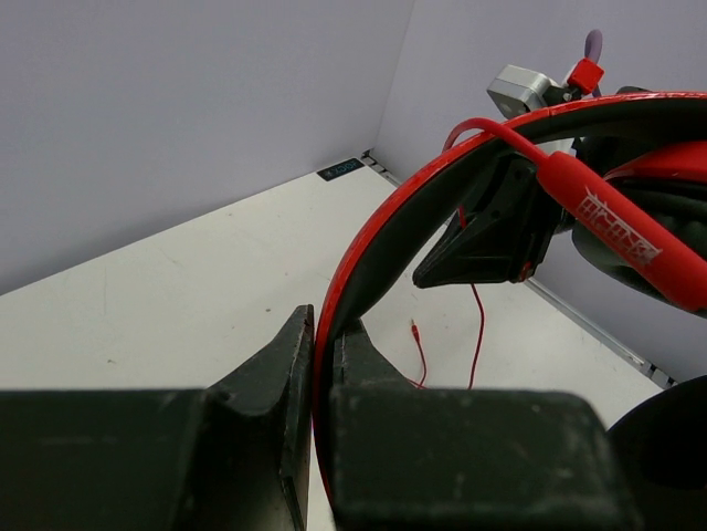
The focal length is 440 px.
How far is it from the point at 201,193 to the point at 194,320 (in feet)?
0.74

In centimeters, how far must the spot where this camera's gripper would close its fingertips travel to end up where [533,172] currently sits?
23.6

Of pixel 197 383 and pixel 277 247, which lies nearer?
pixel 197 383

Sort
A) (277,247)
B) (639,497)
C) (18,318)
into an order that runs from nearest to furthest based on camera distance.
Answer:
(639,497)
(18,318)
(277,247)

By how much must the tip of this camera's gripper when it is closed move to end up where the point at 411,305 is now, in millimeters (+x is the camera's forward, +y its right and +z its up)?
(526, 108, -39)

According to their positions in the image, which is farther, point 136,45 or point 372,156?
point 372,156

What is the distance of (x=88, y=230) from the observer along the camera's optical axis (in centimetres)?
60.2

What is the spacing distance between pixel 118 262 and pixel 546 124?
63.5 centimetres

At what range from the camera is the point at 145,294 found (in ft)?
1.96

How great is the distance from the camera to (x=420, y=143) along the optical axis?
876mm

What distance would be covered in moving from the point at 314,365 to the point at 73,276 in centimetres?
60.4

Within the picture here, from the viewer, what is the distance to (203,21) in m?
0.53

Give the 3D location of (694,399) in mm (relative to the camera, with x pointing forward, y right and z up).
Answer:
(153, 125, -46)

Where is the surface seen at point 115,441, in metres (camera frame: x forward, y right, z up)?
(0.032, -0.017, -0.013)

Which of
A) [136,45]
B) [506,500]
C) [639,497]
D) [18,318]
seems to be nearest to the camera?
[506,500]

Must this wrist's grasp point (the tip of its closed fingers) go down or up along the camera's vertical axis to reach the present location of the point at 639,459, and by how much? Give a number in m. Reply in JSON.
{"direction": "down", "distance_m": 0.049}

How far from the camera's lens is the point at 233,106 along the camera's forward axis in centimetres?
63.6

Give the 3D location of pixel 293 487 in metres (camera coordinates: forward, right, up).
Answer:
(0.080, -0.010, -0.040)

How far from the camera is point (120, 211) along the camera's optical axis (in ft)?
2.03

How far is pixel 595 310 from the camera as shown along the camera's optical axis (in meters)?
0.75

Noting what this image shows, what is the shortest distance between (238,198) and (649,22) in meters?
0.65

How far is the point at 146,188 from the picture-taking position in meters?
0.62

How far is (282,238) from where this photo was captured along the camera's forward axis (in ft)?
2.36

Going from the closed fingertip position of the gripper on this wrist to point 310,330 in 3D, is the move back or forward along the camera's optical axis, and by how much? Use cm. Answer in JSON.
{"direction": "back", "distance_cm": 2.9}

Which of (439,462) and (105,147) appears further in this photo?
(105,147)

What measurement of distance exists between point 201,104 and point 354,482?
0.65m

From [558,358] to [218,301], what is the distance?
1.696ft
